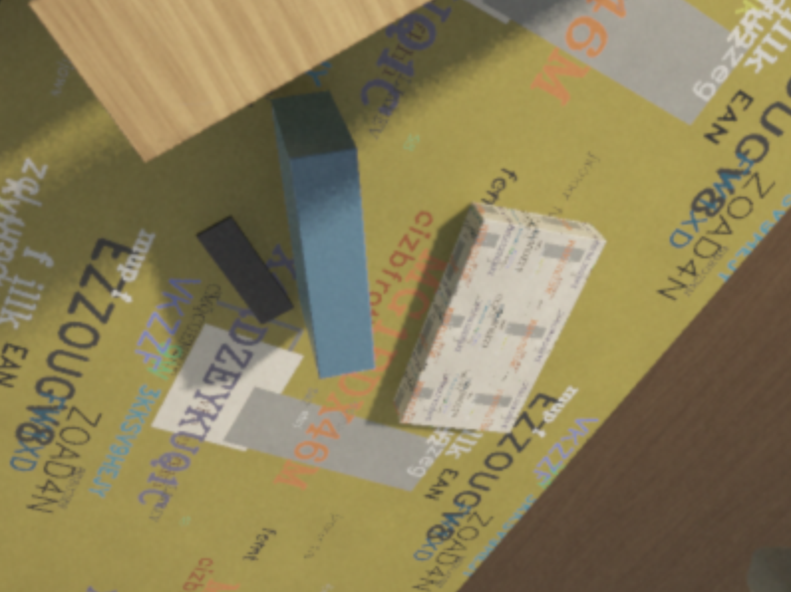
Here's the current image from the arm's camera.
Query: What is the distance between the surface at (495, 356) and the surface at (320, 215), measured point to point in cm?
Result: Approximately 21.8 centimetres
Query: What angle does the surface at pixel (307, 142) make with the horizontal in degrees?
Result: Approximately 90 degrees
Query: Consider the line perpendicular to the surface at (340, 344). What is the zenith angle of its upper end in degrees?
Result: Approximately 0 degrees
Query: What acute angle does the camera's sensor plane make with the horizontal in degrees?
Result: Approximately 36 degrees
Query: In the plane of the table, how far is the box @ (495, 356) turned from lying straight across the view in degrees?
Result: Approximately 72 degrees
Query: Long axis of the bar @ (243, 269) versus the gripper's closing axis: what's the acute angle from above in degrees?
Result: Approximately 64 degrees
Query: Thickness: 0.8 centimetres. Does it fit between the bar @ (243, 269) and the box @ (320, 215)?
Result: No
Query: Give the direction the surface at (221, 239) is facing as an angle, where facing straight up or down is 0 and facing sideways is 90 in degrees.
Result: Approximately 1 degree
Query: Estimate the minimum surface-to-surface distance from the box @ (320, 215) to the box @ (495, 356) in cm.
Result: Approximately 6.2 centimetres
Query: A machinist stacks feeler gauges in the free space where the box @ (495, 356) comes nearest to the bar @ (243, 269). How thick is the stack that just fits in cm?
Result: Approximately 9.9 centimetres
